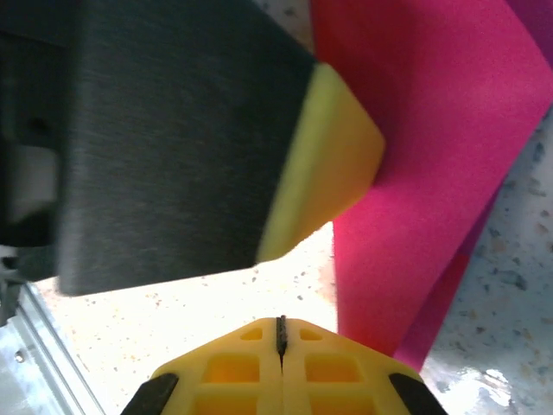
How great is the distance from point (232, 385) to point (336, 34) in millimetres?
86

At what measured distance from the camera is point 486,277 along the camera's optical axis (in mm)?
81

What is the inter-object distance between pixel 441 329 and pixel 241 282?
0.225ft

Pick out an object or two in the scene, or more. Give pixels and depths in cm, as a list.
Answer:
- paper (422, 173): 8.1 cm

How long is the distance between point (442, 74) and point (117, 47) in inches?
2.68

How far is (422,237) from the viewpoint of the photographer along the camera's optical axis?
83 mm

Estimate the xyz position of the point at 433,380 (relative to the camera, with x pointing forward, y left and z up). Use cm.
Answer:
(9.4, -4.3, -4.7)

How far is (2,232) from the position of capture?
0.201ft

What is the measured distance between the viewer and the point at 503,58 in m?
0.070

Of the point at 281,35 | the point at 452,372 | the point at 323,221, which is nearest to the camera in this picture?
the point at 281,35

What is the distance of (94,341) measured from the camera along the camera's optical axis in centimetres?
20.7

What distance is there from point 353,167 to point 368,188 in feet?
0.061

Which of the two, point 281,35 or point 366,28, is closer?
point 281,35

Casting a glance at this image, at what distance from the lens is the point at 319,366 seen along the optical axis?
0.071 m

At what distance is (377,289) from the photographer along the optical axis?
92 millimetres

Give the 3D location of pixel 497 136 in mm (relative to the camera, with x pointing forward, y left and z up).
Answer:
(72, -47, 16)

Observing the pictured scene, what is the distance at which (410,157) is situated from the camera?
0.268 ft

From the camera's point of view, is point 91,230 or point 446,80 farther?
point 446,80
